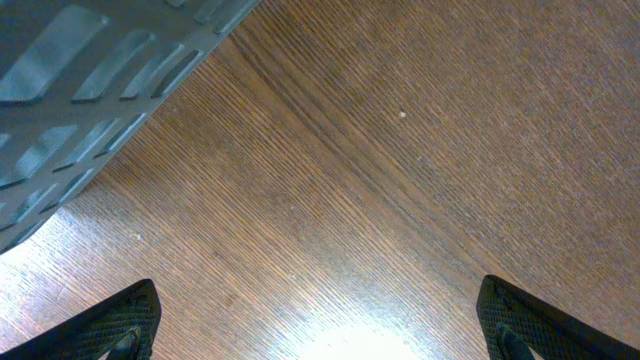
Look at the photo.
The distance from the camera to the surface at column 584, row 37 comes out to 18cm.
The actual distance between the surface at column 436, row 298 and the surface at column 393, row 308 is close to 3cm.
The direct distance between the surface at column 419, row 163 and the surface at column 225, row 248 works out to 13cm.
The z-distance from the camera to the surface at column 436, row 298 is 21cm.
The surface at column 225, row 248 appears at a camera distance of 20cm.
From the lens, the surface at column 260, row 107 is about 19cm away.
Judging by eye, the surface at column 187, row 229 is 20cm from the camera.
